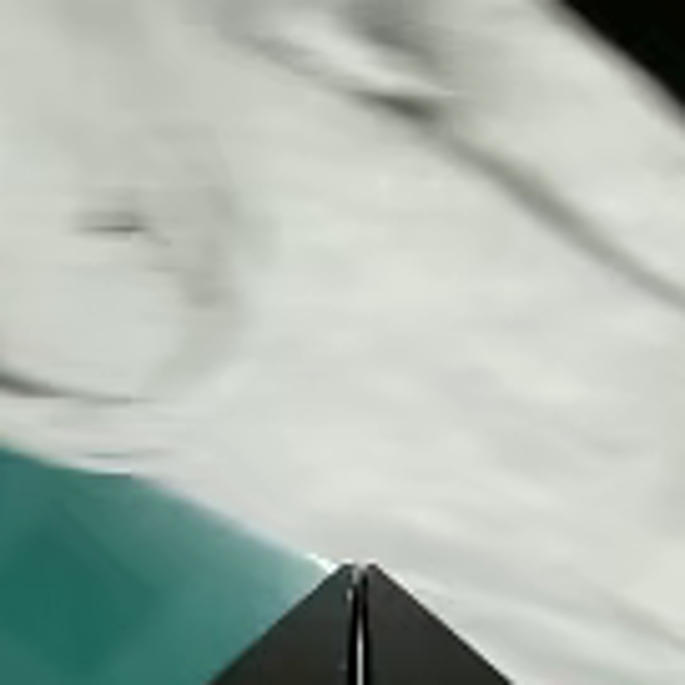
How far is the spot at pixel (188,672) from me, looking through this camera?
approximately 446 mm

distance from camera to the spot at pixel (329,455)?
approximately 412 mm

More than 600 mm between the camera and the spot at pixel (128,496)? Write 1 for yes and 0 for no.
0

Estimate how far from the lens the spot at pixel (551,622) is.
approximately 425 mm

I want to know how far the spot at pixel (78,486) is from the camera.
approximately 425 mm

